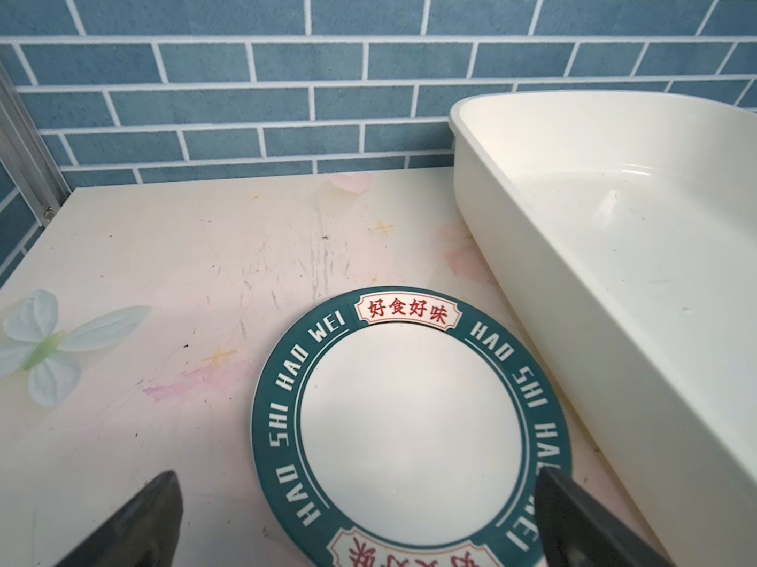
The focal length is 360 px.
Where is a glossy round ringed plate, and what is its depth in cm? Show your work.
Position in the image: (410, 423)
Opposite edges: (252, 426), (565, 426)
Size in the image = 565 - 252 = 313 px
Actual size ≈ 17.9 cm
Depth = focal length × actual size / size in the image = 360 × 17.9 / 313 = 20.6 cm
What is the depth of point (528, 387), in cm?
22.6
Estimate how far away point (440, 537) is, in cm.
17.8
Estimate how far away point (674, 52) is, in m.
0.441
